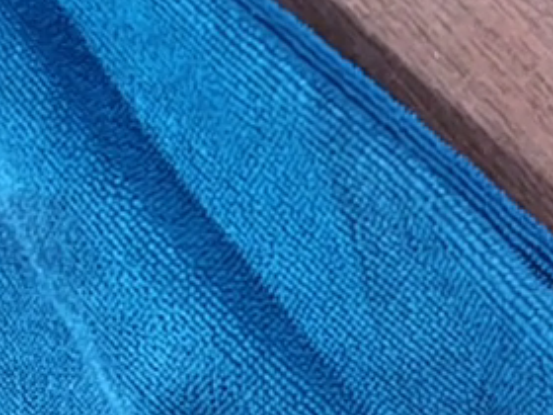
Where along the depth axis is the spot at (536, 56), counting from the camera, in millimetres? Approximately 98 millimetres.
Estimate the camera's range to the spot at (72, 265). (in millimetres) It's roughly 119 millimetres from the lens.
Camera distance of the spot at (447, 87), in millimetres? 103 millimetres.
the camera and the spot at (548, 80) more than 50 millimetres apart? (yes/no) Yes
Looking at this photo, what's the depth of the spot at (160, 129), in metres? It's roughly 0.116 metres from the lens.
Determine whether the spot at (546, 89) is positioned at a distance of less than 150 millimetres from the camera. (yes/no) Yes
